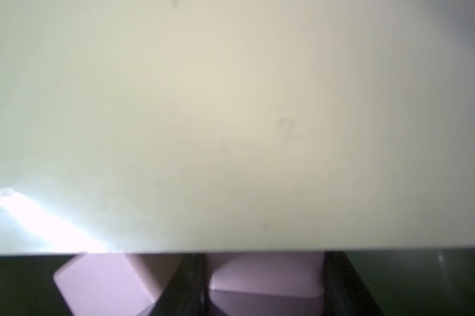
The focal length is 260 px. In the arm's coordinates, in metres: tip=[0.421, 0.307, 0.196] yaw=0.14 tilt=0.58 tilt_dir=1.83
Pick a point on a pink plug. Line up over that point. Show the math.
Pink plug: pixel (265, 297)
Going straight down, the gripper lands at: (266, 276)
Error right in the image ≈ 0.000 m
Error up in the image ≈ -0.002 m
Image right, in the arm's axes = (cos(yaw), sin(yaw)) = (cos(0.14), sin(0.14)) = (0.990, 0.140)
Image up, in the arm's axes = (-sin(yaw), cos(yaw)) = (-0.140, 0.990)
Move = error right × image right + error up × image up = 0.000 × (0.990, 0.140) + (-0.002) × (-0.140, 0.990) = (0.000, -0.002) m
Goal = tip + move = (0.421, 0.307) + (0.000, -0.002) = (0.421, 0.305) m
Distance to move = √(0.000² + (-0.002)²) = 0.002 m
Lined up to begin with (within 0.02 m)? 0.002 < 0.02, so yes
